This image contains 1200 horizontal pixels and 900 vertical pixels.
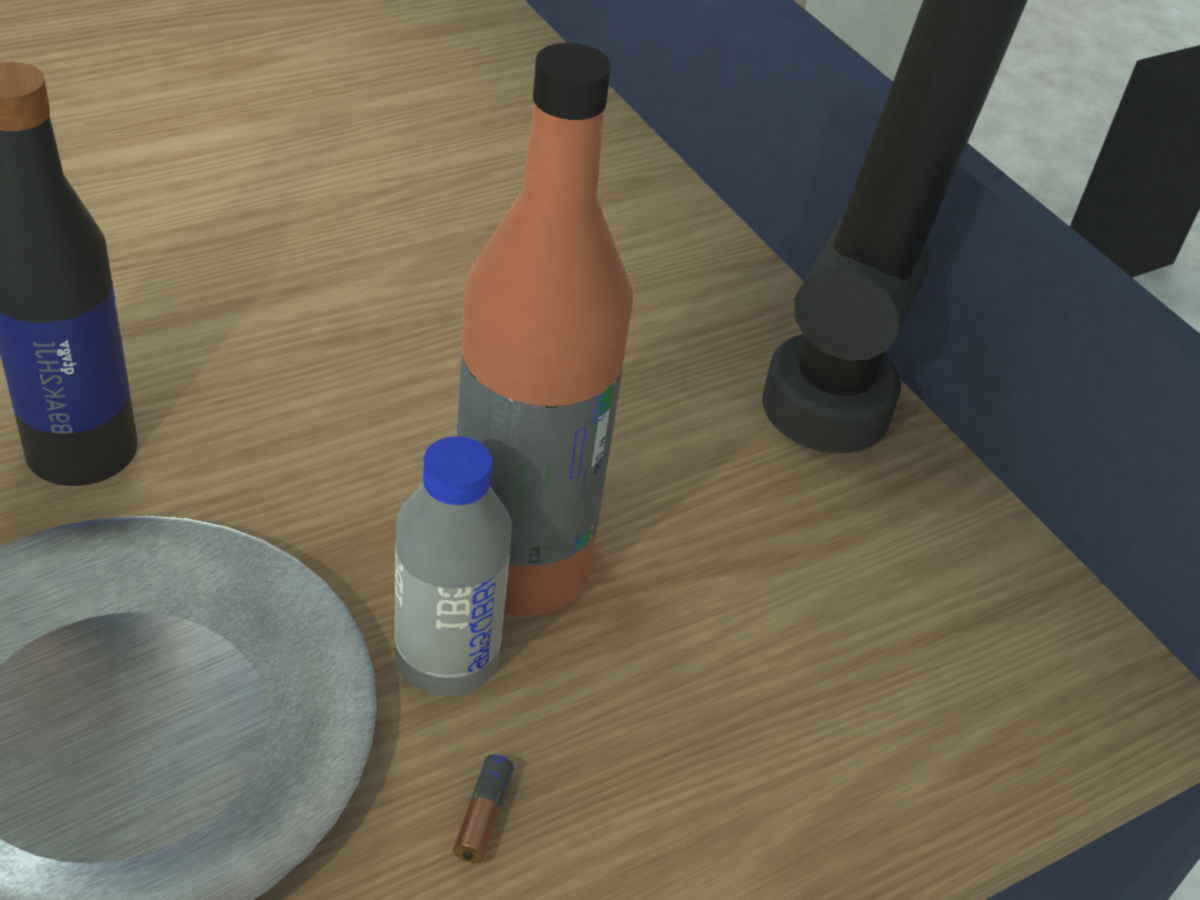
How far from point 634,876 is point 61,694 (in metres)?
0.284

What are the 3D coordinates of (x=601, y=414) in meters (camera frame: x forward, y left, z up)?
(0.681, -0.001, 0.016)

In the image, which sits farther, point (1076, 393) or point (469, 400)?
point (1076, 393)

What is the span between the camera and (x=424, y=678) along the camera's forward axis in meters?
0.715

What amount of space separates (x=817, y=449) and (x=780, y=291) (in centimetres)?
15.5

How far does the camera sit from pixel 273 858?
632mm

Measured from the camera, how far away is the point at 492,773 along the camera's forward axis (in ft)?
2.222

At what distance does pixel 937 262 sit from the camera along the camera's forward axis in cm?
86.9

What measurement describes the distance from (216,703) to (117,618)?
0.074m

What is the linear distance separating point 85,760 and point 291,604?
0.399 ft

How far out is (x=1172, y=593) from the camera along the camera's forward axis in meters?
0.780

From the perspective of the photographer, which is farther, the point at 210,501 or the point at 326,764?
the point at 210,501

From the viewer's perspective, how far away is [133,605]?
2.411 ft

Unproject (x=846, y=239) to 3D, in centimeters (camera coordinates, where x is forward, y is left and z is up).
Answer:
(79.8, -13.4, 11.5)

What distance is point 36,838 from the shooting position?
2.104 ft

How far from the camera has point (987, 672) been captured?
0.770 meters

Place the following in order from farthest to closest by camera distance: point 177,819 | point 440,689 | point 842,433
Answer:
point 842,433 → point 440,689 → point 177,819
